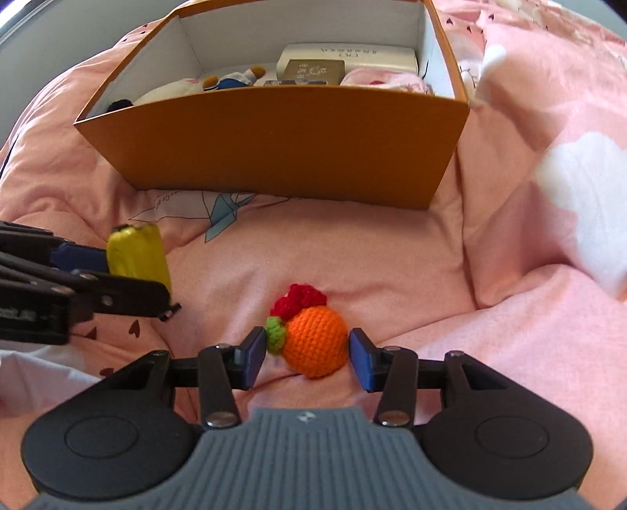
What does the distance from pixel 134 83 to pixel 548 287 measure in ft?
1.280

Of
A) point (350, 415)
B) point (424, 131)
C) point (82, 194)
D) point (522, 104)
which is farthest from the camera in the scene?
point (82, 194)

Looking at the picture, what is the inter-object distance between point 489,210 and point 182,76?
0.377m

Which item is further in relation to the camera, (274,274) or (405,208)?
(405,208)

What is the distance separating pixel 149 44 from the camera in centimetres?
22.1

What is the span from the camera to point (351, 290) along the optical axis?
18.7 centimetres

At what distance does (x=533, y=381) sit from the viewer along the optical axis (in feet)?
0.289

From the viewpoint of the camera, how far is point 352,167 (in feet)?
0.633

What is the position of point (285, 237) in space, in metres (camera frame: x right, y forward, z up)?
(-0.017, 0.216, 0.020)

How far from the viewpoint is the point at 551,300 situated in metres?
0.120

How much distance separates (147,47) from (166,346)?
312 millimetres

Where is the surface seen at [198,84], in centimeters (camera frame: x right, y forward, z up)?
(-11.6, 25.5, 19.0)

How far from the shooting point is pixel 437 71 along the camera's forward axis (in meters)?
0.169

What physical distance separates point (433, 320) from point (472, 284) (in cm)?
4.4

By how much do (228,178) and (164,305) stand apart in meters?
0.134

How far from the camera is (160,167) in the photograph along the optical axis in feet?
0.737

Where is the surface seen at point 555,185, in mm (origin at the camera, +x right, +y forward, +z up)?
(150, 127, 48)

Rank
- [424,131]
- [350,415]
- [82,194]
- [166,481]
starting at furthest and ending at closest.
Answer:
[82,194] → [424,131] → [350,415] → [166,481]

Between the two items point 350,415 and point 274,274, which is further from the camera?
point 274,274

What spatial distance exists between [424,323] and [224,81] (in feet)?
0.884

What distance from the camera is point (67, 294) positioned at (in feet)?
0.251

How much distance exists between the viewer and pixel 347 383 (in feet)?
0.523

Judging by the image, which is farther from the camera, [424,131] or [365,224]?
[365,224]
